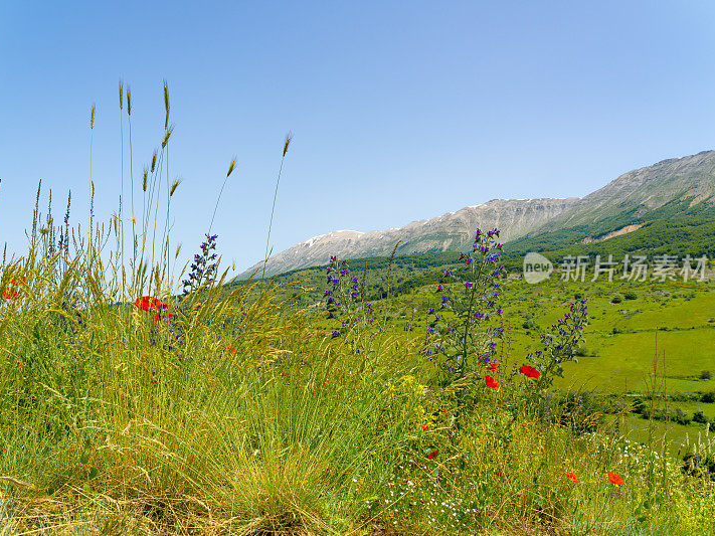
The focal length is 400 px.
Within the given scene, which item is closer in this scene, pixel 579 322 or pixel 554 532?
pixel 554 532

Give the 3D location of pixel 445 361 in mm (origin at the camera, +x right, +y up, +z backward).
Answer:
(1141, -1220, -5255)

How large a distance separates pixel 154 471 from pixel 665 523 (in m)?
3.13

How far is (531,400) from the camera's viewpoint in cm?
387

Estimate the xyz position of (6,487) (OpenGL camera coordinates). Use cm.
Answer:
(-154, -96, -171)

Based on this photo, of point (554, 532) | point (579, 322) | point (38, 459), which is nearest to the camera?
point (38, 459)

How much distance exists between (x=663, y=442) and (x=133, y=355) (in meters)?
4.15

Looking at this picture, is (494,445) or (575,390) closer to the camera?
(494,445)

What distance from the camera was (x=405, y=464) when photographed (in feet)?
9.82

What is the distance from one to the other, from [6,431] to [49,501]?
68 cm

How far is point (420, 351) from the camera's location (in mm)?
4360

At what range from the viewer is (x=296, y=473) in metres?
1.95

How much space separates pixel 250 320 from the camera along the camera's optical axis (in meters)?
2.82

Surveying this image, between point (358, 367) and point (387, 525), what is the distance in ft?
3.20

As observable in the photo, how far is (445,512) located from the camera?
7.65ft

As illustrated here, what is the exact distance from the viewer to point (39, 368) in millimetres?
2544

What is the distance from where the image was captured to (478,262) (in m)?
5.54

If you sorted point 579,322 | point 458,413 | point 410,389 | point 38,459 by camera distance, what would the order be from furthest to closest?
point 579,322
point 458,413
point 410,389
point 38,459

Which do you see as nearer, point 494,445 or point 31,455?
point 31,455

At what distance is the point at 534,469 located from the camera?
9.12 feet

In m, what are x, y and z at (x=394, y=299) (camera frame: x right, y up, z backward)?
(0.39, -0.33, -4.25)

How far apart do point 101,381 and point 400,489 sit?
6.35ft

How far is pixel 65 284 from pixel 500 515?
2992mm
